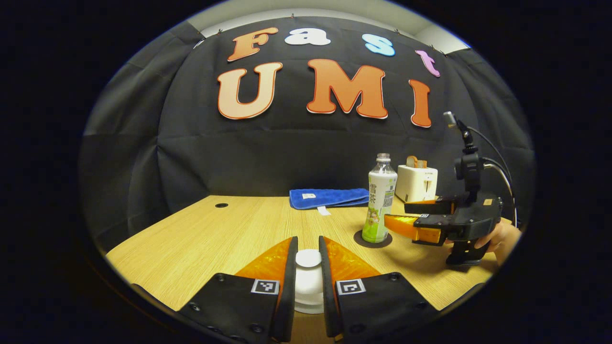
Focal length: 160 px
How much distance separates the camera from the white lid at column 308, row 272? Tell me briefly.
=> Depth: 0.09 metres.
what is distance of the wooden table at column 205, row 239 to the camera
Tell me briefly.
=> Close to 0.29 metres.
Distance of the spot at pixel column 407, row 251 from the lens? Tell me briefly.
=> Depth: 0.24 metres.
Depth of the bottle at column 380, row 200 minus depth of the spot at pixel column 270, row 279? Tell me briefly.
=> 0.19 metres more distance.
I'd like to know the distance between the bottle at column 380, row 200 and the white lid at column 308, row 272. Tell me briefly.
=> Close to 0.23 metres.
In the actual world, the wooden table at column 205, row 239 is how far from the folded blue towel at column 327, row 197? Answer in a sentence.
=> My estimate is 0.44 metres.
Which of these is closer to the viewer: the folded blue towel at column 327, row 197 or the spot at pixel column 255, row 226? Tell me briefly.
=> the spot at pixel column 255, row 226
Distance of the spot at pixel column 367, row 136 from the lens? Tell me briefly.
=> Somewhere near 0.59 metres.
